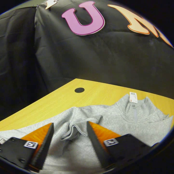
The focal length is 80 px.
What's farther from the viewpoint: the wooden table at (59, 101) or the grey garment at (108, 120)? The wooden table is farther.
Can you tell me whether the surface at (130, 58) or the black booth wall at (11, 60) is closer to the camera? The surface at (130, 58), it seems.
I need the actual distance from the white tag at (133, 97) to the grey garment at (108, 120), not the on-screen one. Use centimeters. About 18.7 centimeters, straight-line.
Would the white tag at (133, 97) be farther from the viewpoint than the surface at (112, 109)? yes
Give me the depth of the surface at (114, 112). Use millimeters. That's 238 millimeters.
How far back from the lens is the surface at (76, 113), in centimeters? 23.2 centimeters, roughly.
